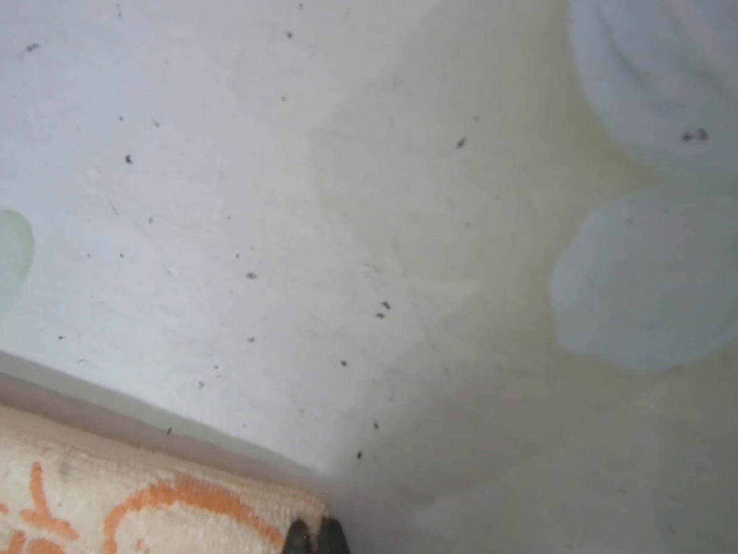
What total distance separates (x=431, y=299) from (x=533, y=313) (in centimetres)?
2.0

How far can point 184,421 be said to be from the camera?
3.72 inches

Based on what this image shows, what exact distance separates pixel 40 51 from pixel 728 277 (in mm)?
155

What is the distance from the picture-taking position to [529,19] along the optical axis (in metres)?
0.087

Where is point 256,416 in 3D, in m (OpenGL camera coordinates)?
(-0.027, -0.032, -0.093)

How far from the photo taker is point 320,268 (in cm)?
9.1

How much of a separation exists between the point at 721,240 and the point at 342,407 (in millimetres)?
78

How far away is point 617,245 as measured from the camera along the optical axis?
0.086 m

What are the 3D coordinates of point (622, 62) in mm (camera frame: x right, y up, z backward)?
(46, 36, -86)

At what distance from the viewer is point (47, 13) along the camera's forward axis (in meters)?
0.094

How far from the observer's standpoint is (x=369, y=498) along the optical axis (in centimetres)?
9.2

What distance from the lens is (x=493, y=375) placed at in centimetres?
8.9

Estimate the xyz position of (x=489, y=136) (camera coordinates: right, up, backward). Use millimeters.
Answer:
(23, 26, -88)

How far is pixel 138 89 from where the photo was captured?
93mm

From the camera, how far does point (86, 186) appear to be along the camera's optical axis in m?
0.094

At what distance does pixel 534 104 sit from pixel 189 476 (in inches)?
4.24

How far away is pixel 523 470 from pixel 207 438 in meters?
0.072

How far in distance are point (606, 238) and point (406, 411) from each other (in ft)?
0.167
